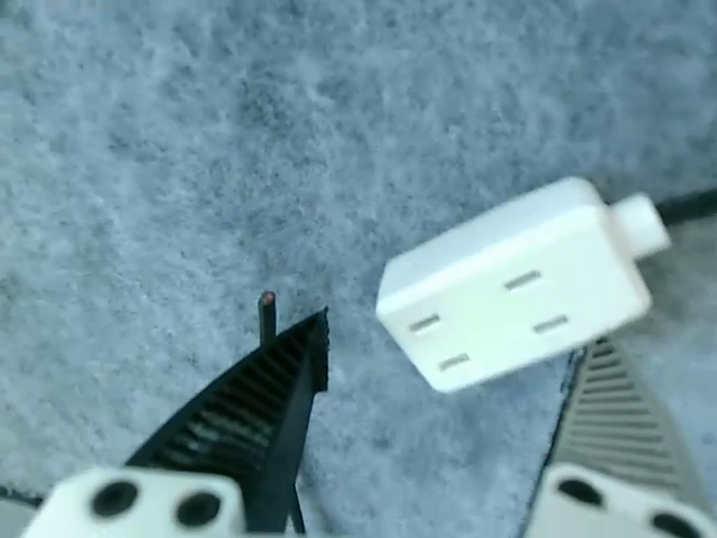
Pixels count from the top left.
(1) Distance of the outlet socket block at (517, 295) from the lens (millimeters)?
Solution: 103 millimeters
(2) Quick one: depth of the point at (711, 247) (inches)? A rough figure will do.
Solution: 5 inches
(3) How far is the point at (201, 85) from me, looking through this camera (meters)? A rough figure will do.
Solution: 0.12 meters
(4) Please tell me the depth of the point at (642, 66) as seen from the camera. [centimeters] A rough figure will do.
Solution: 10 centimeters
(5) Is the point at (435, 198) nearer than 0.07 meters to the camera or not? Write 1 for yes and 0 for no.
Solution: 0
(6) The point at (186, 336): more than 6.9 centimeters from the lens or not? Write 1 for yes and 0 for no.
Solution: 1
